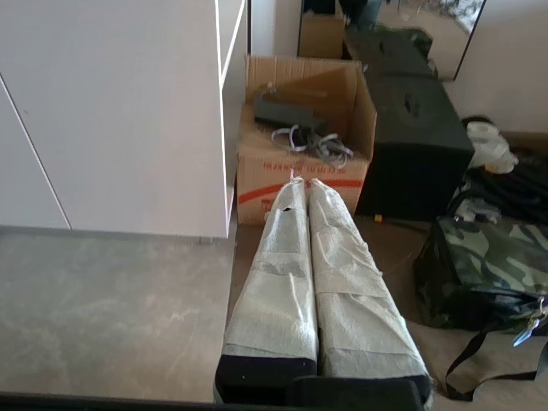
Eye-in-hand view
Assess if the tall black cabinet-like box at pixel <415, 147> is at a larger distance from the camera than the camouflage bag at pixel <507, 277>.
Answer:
yes
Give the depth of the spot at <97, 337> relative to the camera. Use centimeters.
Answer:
That's 78.1 centimeters.
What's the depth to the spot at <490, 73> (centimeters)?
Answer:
I'd estimate 119.9 centimeters.
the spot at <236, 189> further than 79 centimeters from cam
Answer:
yes
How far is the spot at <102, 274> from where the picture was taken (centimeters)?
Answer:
Somewhere near 89.6 centimeters.
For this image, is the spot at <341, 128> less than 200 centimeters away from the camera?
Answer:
yes
